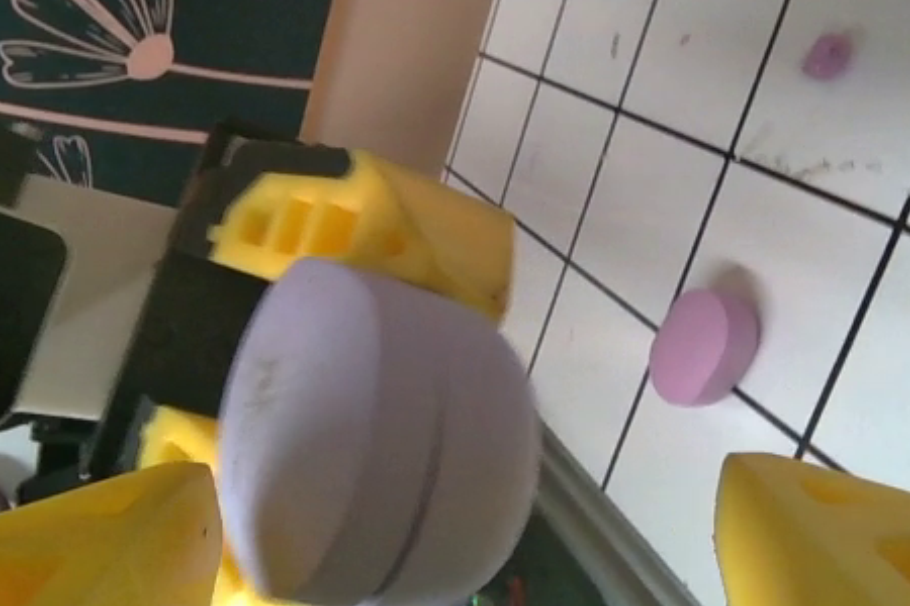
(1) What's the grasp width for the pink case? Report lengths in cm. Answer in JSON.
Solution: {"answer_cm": 4.4}
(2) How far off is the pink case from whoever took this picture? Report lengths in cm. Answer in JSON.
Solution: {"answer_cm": 36.6}
